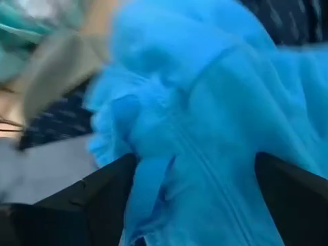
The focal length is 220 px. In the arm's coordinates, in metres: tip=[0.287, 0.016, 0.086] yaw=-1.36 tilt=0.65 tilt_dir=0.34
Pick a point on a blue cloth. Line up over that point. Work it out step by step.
Blue cloth: at (218, 117)
Going straight down, the gripper lands at: (198, 164)
Offset right in the image ≈ 0.010 m
Offset up in the image ≈ 0.020 m
Image right, in the arm's axes = (cos(yaw), sin(yaw)) = (cos(-1.36), sin(-1.36)) = (0.209, -0.978)
Image up, in the arm's axes = (-sin(yaw), cos(yaw)) = (0.978, 0.209)
Move = offset right * image right + offset up * image up = 0.010 * (0.209, -0.978) + 0.020 * (0.978, 0.209) = (0.022, -0.006) m
Goal = tip + move = (0.287, 0.016) + (0.022, -0.006) = (0.309, 0.010) m
Length of the move = sqrt(0.022^2 + (-0.006)^2) = 0.023 m
Lined up before the move (within 0.02 m)? 0.023 >= 0.02, so no
